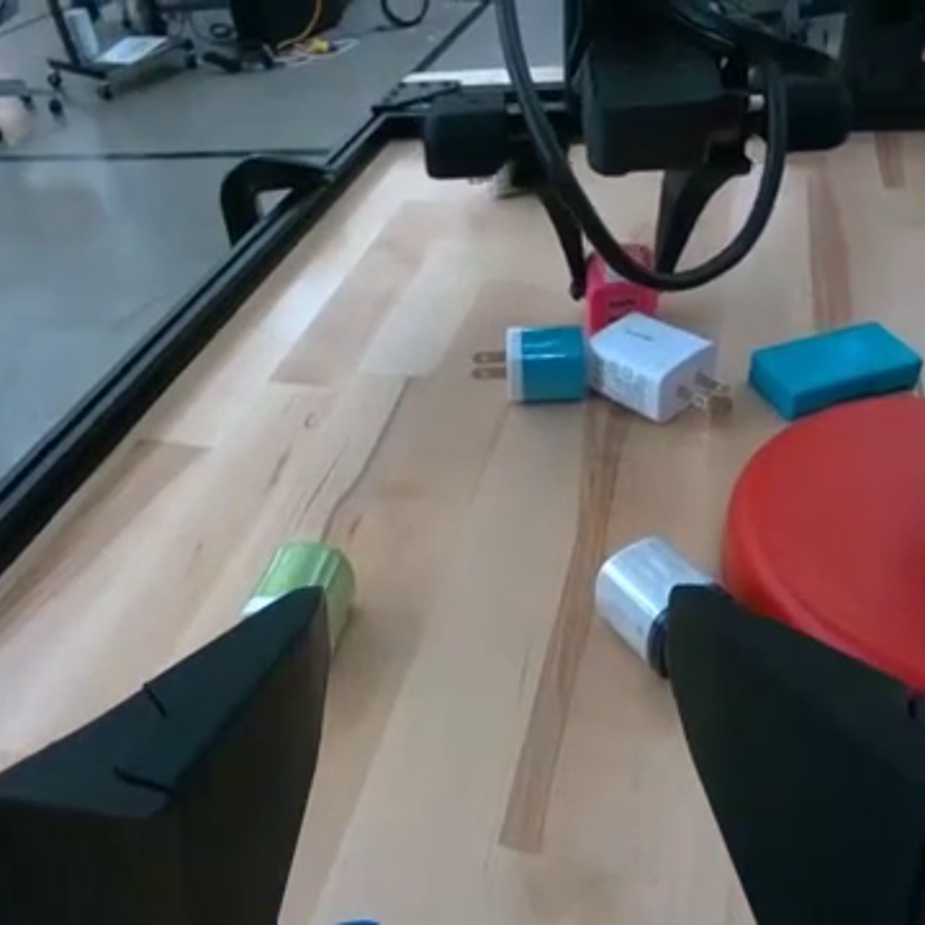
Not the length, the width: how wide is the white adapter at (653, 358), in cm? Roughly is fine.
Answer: 4 cm, roughly.
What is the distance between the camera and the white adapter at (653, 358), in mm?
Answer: Depth: 356 mm.
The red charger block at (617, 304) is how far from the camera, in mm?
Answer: Maybe 405 mm.
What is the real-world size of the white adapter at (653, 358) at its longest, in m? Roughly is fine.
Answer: 0.07 m, roughly.
